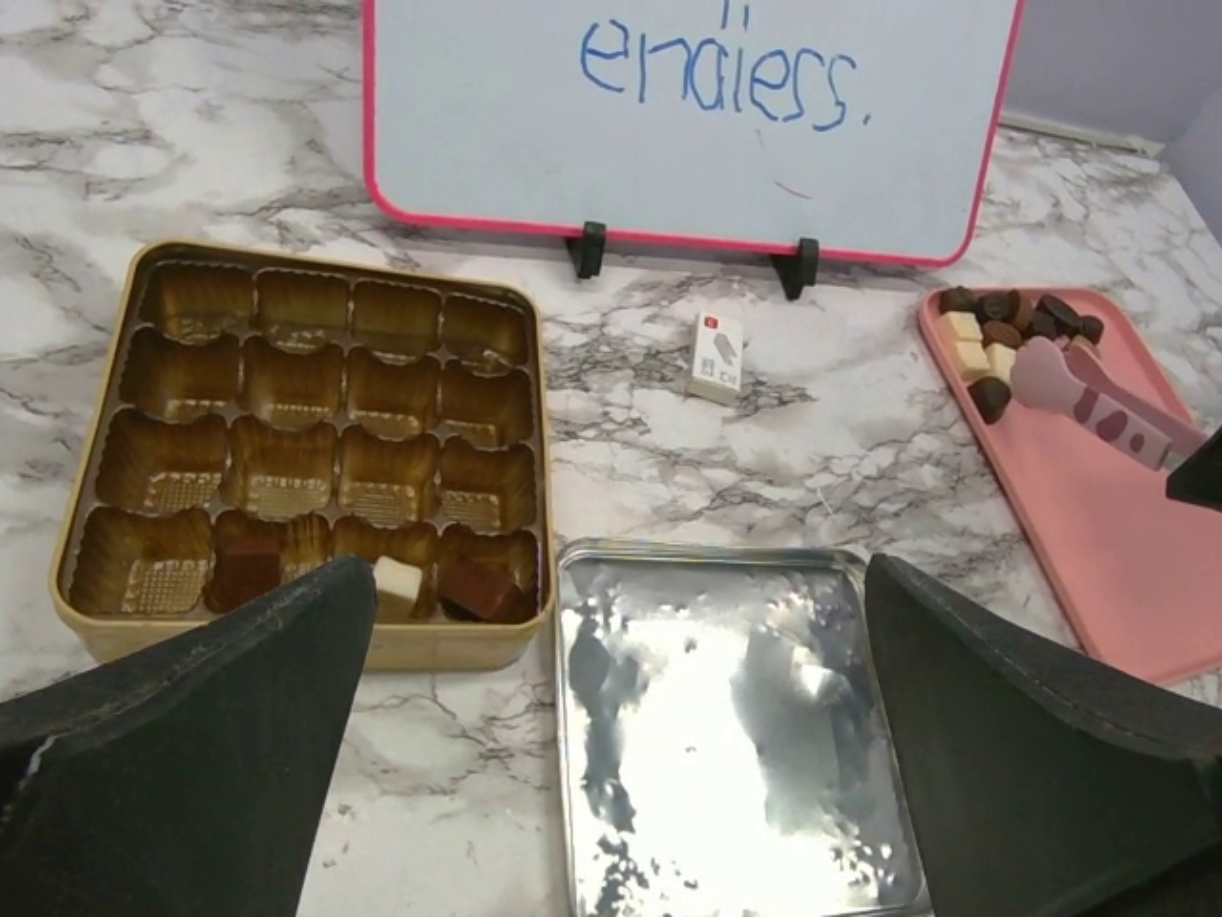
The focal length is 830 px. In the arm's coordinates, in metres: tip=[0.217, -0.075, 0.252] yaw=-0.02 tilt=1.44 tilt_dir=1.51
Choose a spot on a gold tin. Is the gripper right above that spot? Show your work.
Gold tin: at (365, 440)
Spot straight below the gripper: (449, 811)
Error right in the picture ≈ -0.060 m
Error up in the picture ≈ 0.144 m
Picture right, in the arm's axes = (cos(yaw), sin(yaw)) = (cos(-0.02), sin(-0.02)) = (1.000, -0.020)
Picture up, in the arm's axes = (-sin(yaw), cos(yaw)) = (0.020, 1.000)
Move = error right · picture right + error up · picture up = -0.060 · (1.000, -0.020) + 0.144 · (0.020, 1.000) = (-0.057, 0.145) m
New position = tip + move = (0.217, -0.075) + (-0.057, 0.145) = (0.160, 0.070) m
Distance to move = √((-0.057)² + 0.145²) = 0.156 m
Lined up (within 0.02 m)? 0.156 ≥ 0.02, so no
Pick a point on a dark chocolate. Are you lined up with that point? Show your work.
Dark chocolate: at (247, 572)
Spot straight below the gripper: (449, 811)
Error right in the picture ≈ -0.094 m
Error up in the picture ≈ 0.077 m
Picture right, in the arm's axes = (cos(yaw), sin(yaw)) = (cos(-0.02), sin(-0.02)) = (1.000, -0.020)
Picture up, in the arm's axes = (-sin(yaw), cos(yaw)) = (0.020, 1.000)
Move = error right · picture right + error up · picture up = -0.094 · (1.000, -0.020) + 0.077 · (0.020, 1.000) = (-0.092, 0.079) m
New position = tip + move = (0.217, -0.075) + (-0.092, 0.079) = (0.125, 0.004) m
Distance to move = √((-0.092)² + 0.079²) = 0.121 m
Lined up (within 0.02 m)? 0.121 ≥ 0.02, so no
